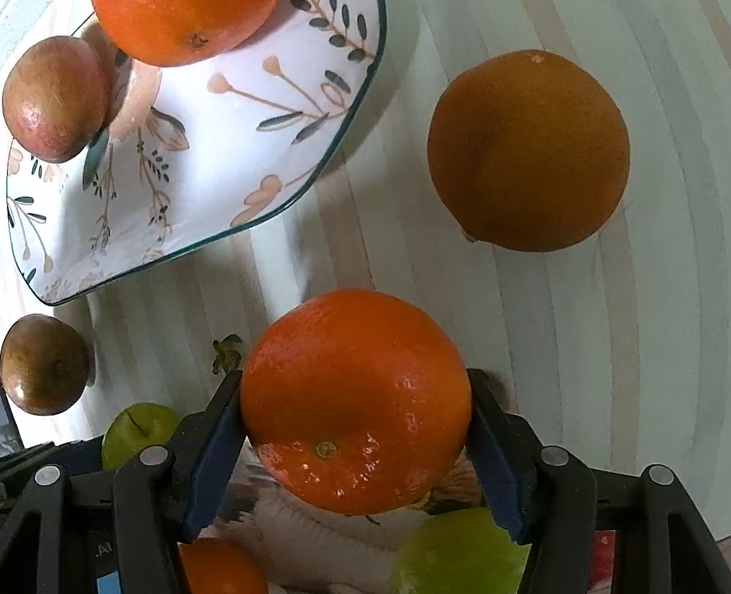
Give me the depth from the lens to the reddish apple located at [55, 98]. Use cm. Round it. 12 cm
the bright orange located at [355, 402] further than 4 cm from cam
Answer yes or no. yes
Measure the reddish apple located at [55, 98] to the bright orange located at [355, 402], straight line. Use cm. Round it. 18 cm
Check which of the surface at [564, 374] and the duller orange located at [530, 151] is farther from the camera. the surface at [564, 374]
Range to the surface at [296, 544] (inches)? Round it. 7 in
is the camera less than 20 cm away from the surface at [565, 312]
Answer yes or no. yes
